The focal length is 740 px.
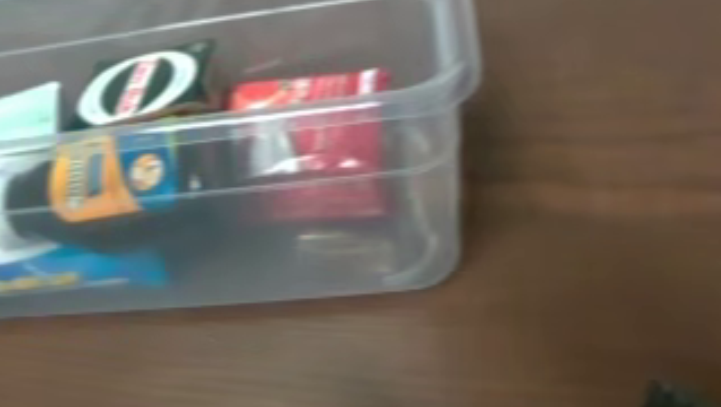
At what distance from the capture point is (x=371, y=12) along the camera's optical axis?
322 mm

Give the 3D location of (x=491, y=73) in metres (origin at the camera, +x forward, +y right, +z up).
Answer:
(0.380, 0.065, 0.066)

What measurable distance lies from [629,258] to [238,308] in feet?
0.483

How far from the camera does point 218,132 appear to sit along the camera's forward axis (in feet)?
0.735

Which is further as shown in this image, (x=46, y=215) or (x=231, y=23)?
(x=231, y=23)

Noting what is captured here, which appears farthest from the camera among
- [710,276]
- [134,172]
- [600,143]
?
[600,143]

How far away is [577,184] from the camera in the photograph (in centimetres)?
31.5

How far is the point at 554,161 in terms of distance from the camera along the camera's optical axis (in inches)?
12.83

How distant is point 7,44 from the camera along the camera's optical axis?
1.110 feet

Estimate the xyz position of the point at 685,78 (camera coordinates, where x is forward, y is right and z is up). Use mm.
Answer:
(354, 147, 58)

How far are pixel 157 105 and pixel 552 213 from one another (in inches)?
6.58

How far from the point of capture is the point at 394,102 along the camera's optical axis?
21.5 cm

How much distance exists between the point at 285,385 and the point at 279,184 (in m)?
0.074

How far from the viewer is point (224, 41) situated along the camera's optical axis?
332mm

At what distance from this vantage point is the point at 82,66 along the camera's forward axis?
34.5cm

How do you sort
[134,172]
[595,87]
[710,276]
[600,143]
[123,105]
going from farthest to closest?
[595,87]
[600,143]
[123,105]
[710,276]
[134,172]

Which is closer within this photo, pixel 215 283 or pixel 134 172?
pixel 134 172

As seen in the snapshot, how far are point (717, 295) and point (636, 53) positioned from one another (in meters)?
0.151

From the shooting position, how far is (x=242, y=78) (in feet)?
1.131

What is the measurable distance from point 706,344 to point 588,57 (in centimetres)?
17.1

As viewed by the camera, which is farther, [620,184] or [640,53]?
[640,53]

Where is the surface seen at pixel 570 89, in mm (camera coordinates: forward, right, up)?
(361, 98, 55)

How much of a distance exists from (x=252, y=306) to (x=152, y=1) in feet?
0.475
